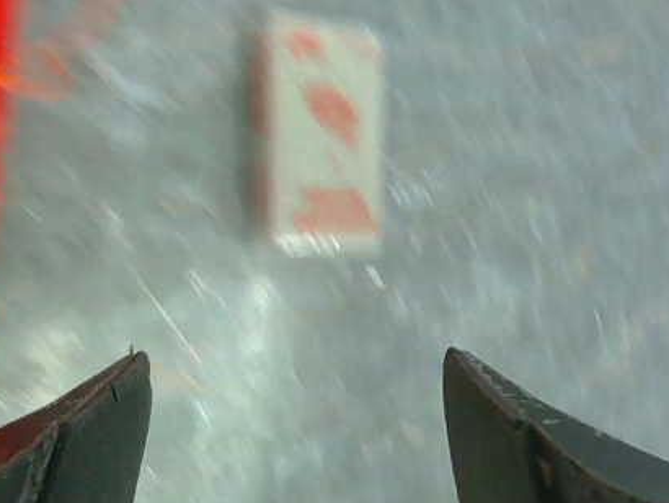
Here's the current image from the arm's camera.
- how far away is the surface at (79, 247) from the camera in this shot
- ~10.6 in
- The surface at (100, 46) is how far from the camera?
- ~10.8 in
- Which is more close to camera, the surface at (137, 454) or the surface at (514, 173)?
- the surface at (137, 454)
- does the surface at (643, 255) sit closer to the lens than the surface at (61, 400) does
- no
